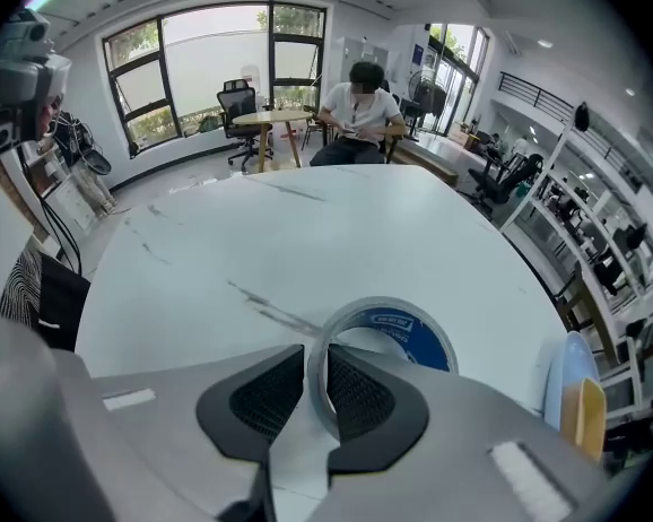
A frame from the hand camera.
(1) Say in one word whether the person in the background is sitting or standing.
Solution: Sitting
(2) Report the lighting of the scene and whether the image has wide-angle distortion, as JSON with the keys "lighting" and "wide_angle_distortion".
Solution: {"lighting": "bright", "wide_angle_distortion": true}
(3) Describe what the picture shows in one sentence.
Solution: A gripper with black fingers is at a roll of tape on a white marbled table, with a person seated in the background of a bright room with large windows.
(4) Is the blue inner core at pixel [405, 331] nearer than 0.05 m to the camera or not? True or false?
Solution: False
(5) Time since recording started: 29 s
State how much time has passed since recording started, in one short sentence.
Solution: 29 seconds have passed since recording started.
